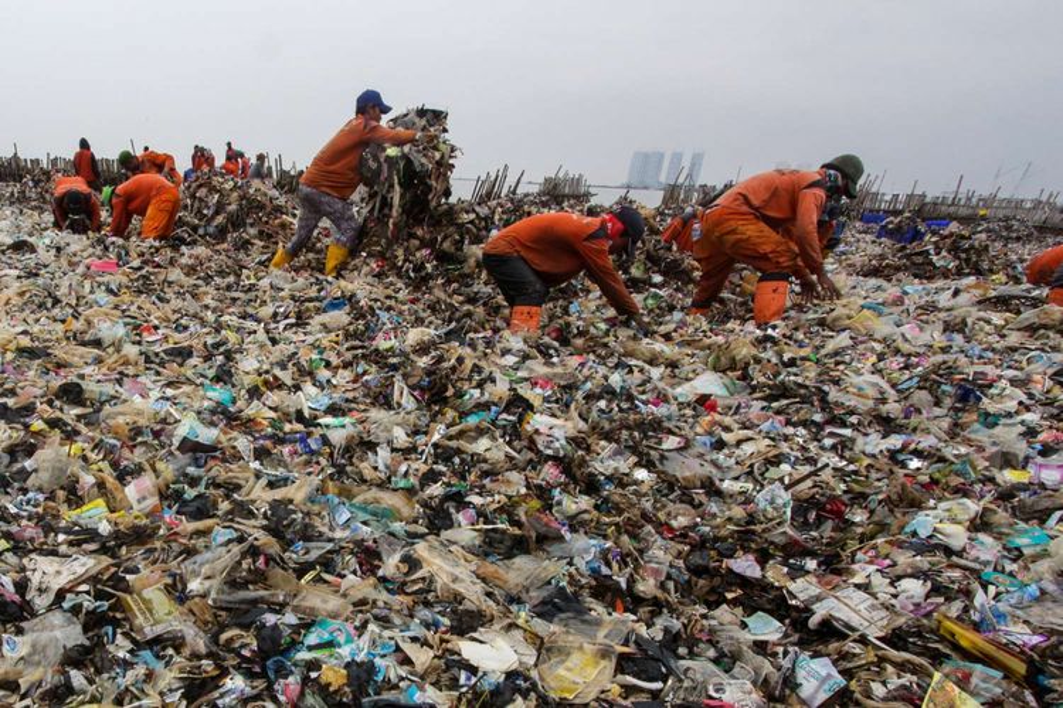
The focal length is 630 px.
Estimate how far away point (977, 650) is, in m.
1.759
